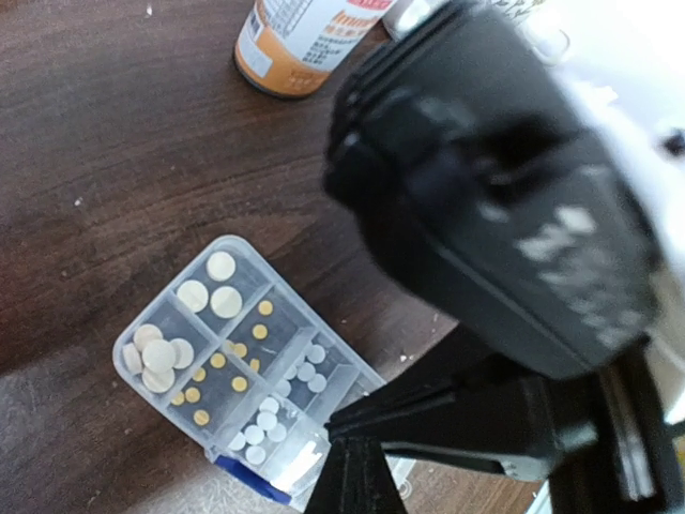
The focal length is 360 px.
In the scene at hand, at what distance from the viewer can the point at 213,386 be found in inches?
4.97

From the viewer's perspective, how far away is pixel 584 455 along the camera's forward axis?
0.238 feet

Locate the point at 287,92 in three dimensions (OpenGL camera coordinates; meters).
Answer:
(-0.033, 0.088, -0.166)

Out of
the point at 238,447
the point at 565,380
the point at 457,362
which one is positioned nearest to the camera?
the point at 565,380

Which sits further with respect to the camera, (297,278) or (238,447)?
(297,278)

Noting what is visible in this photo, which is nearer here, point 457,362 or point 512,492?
point 457,362

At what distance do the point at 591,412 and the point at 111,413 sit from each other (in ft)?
0.498

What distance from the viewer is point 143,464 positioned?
107mm

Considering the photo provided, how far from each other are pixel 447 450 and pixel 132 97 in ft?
0.596

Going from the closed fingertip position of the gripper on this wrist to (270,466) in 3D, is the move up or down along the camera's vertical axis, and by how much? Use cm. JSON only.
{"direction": "down", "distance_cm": 2.7}

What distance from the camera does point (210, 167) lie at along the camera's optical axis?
14.5 cm

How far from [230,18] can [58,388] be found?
201mm

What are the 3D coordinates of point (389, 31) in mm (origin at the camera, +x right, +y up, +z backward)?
(27, 172, -224)

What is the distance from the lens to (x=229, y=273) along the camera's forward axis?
0.137m

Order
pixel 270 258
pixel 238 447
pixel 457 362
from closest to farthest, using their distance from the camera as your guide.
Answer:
1. pixel 457 362
2. pixel 238 447
3. pixel 270 258

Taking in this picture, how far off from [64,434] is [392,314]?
159 mm

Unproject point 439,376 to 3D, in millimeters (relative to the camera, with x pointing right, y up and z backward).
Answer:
(25, -31, -97)

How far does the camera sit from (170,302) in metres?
0.124

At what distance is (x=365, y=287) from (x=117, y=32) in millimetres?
184

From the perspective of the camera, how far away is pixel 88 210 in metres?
0.114

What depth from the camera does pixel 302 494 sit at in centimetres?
13.1

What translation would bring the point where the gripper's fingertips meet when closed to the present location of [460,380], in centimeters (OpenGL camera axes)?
(2.9, 2.2, 0.0)

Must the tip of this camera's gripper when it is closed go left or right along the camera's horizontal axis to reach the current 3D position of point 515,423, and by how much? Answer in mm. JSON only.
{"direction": "right", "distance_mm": 37}

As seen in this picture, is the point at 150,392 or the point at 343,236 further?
the point at 343,236

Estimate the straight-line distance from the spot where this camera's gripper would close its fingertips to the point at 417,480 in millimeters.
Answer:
105

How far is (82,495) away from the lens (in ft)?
0.295

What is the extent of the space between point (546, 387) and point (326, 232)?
0.400 feet
